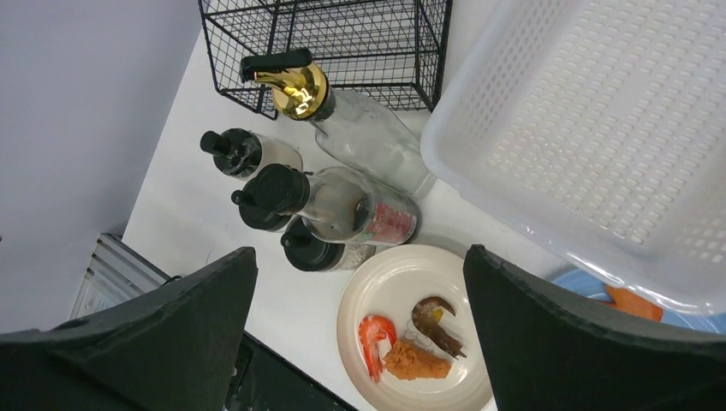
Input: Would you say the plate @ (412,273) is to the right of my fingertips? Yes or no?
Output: Yes
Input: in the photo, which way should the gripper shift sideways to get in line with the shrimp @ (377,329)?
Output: Right
